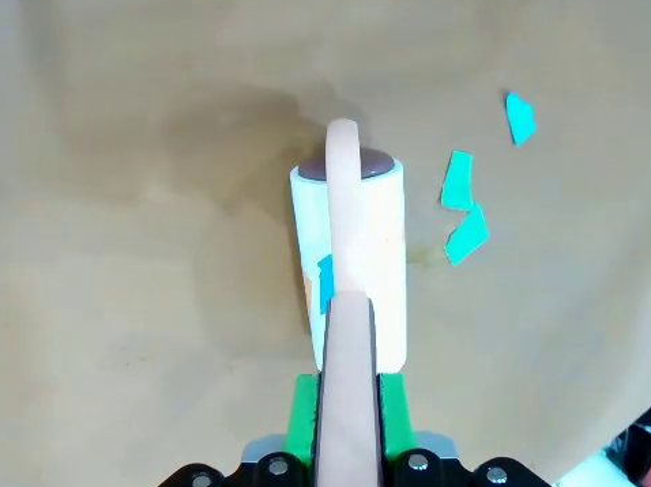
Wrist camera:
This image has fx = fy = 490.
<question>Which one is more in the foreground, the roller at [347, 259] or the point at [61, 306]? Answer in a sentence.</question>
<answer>Of the roller at [347, 259] and the point at [61, 306], the lower depth value goes to the roller at [347, 259].</answer>
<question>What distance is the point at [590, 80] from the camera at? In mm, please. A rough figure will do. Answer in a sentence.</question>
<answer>The point at [590, 80] sits 289 mm from the camera.</answer>
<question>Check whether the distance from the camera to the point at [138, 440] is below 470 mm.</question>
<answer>Yep.</answer>
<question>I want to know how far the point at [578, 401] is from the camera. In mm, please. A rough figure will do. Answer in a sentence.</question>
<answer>Along the camera's viewing axis, the point at [578, 401] is 444 mm out.</answer>
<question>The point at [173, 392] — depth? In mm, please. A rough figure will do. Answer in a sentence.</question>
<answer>From where the picture was taken, the point at [173, 392] is about 228 mm away.</answer>
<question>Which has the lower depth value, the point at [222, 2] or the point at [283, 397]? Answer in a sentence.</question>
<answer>In the depth comparison of the point at [222, 2] and the point at [283, 397], the closer one is the point at [222, 2].</answer>
